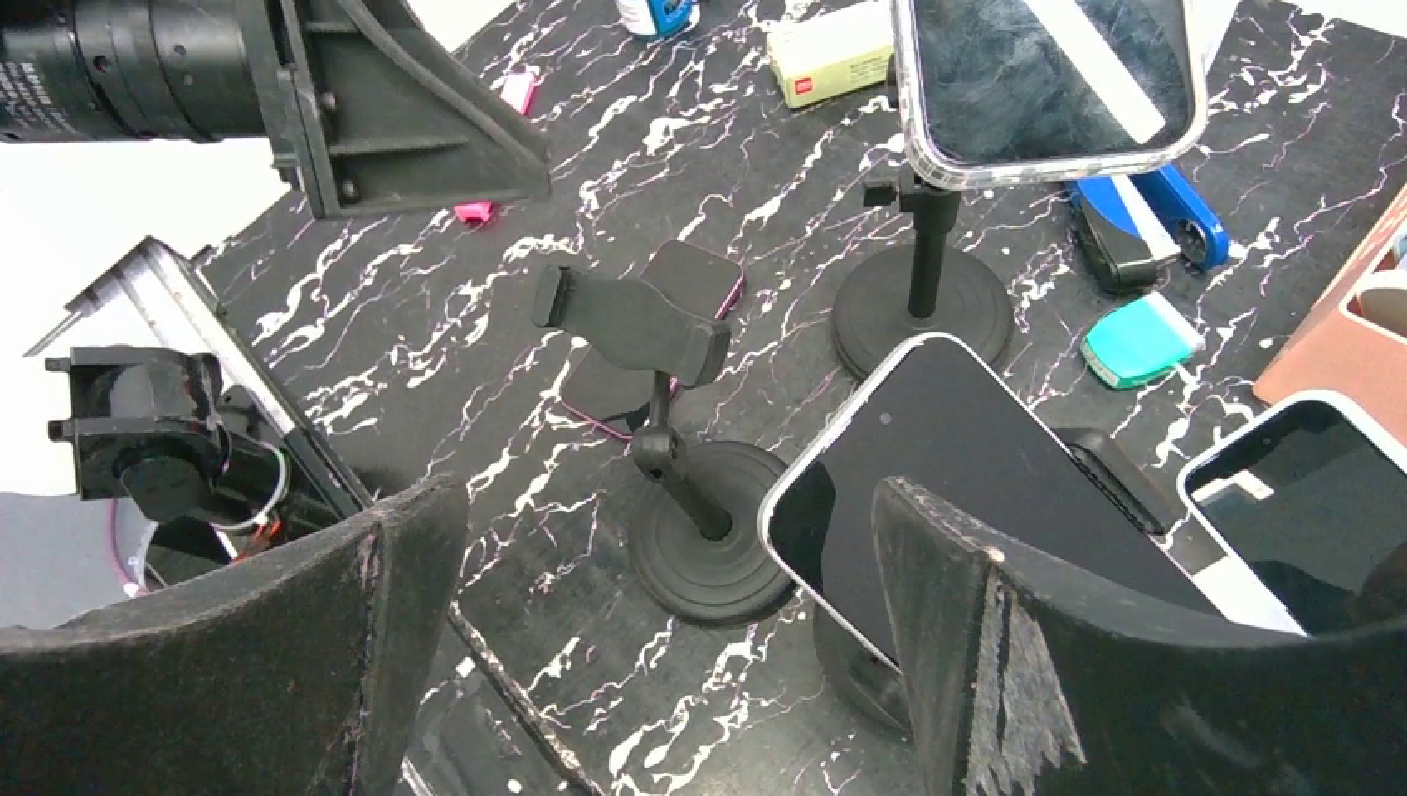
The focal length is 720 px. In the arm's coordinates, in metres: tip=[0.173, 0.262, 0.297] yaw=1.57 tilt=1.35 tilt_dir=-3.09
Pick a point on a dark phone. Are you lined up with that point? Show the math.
Dark phone: at (979, 481)
Where the gripper would land if lowered straight down: (807, 663)
Gap right in the picture ≈ 0.069 m
Gap up in the picture ≈ 0.011 m
Picture right, in the arm's axes = (cos(yaw), sin(yaw)) = (cos(1.57), sin(1.57)) = (0.001, 1.000)
Picture up, in the arm's axes = (-sin(yaw), cos(yaw)) = (-1.000, 0.001)
Move = gap right × picture right + gap up × picture up = 0.069 × (0.001, 1.000) + 0.011 × (-1.000, 0.001) = (-0.011, 0.069) m
Goal = tip + move = (0.173, 0.262) + (-0.011, 0.069) = (0.162, 0.331) m
Length of the move = √((-0.011)² + 0.069²) = 0.070 m
Lined up (within 0.02 m)? 0.070 ≥ 0.02, so no
